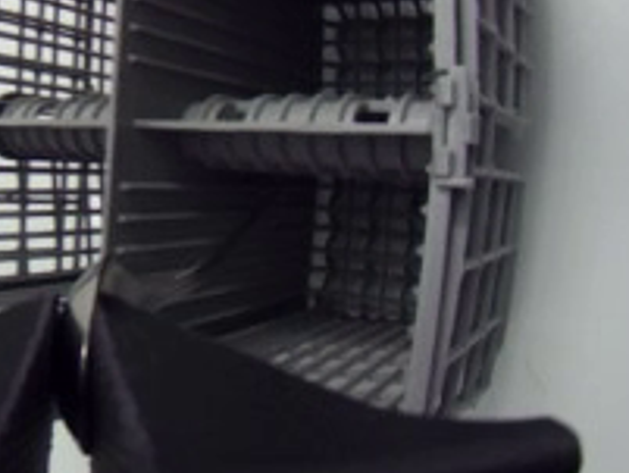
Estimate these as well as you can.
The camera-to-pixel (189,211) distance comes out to 18.5 cm.
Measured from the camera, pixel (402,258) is 23.8 cm away.
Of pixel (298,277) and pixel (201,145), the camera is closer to pixel (201,145).
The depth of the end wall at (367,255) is 24.4 cm.
